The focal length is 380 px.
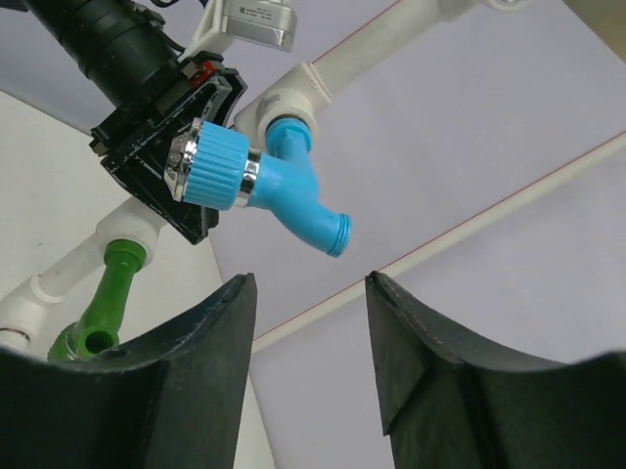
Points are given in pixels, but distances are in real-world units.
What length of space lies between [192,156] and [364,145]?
2.442 feet

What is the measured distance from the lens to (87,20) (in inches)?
9.12

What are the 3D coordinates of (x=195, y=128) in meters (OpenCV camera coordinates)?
(-0.051, -0.048, 0.164)

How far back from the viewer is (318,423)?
0.760 meters

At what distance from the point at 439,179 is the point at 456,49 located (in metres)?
0.299

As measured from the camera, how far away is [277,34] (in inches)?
8.95

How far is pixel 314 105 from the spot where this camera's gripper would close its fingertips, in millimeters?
148

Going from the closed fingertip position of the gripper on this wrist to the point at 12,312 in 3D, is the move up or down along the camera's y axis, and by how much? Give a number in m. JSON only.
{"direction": "down", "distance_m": 0.045}

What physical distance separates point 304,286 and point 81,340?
646 mm

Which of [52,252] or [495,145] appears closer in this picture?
[52,252]

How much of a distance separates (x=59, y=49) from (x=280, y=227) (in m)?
0.545

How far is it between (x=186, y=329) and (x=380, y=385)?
0.066 meters

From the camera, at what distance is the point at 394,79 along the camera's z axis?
868 mm

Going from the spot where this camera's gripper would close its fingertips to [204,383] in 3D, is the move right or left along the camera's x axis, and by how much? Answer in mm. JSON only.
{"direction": "left", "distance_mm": 23}

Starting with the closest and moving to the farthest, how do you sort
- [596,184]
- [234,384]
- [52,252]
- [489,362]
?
[489,362], [234,384], [52,252], [596,184]

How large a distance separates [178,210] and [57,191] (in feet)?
1.566

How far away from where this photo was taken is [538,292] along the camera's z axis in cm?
65.2

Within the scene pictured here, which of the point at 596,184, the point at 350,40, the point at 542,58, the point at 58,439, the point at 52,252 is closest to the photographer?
the point at 58,439

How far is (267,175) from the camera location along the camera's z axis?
170mm

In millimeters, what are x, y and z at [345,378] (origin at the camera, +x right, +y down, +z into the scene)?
(63, 277, 757)

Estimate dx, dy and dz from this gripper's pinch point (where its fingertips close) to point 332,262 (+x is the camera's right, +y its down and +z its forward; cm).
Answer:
(4.0, 3.2, 68.0)

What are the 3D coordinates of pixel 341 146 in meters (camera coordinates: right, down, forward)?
(0.064, -0.218, 0.887)

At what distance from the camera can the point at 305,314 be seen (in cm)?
81.0

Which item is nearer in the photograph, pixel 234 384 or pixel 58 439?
pixel 58 439

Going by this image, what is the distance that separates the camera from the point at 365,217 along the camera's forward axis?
0.820 m

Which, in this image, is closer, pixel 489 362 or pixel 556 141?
pixel 489 362

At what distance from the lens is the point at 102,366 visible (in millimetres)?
63
